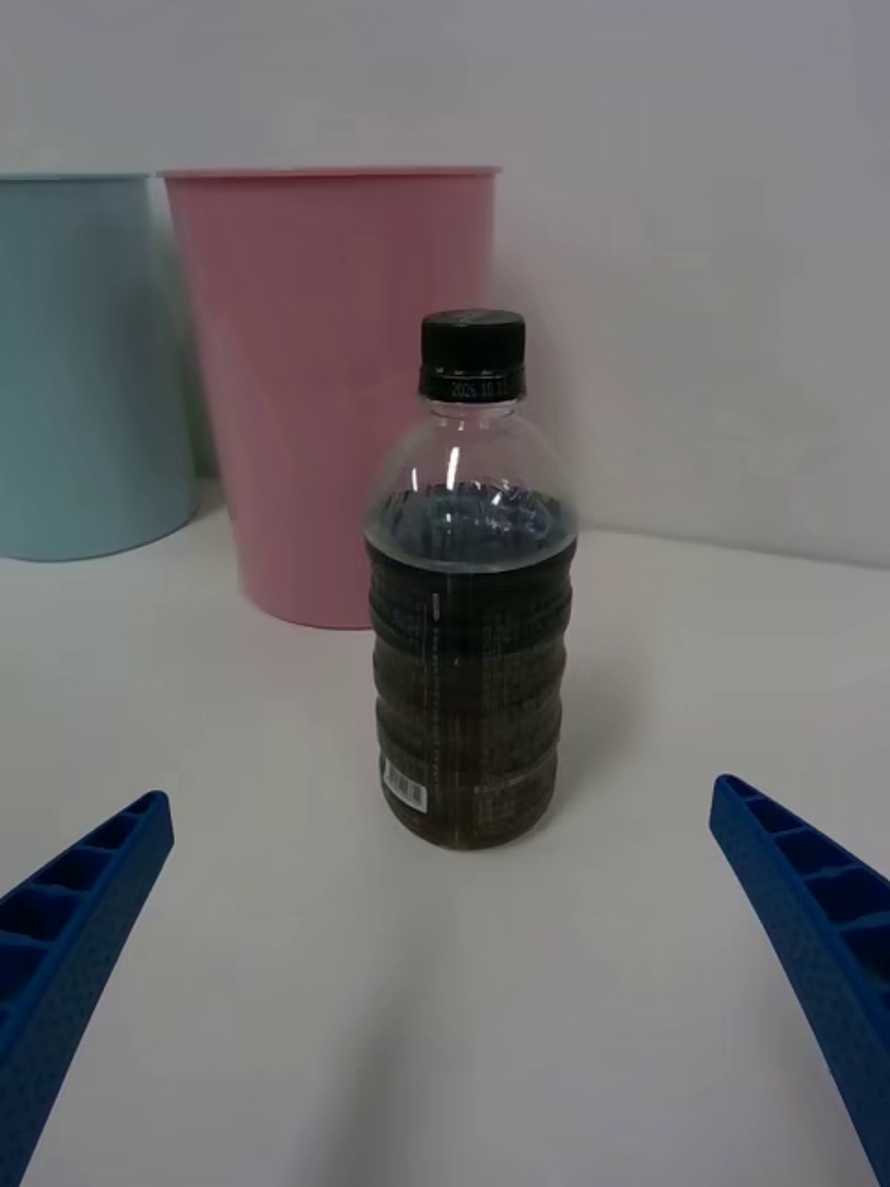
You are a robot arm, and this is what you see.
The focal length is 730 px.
The width of the bottle is 6.5 centimeters.
The range from the camera to the pink bin is 34.0 centimeters.
The overall length of the bottle works out to 18.5 centimeters.
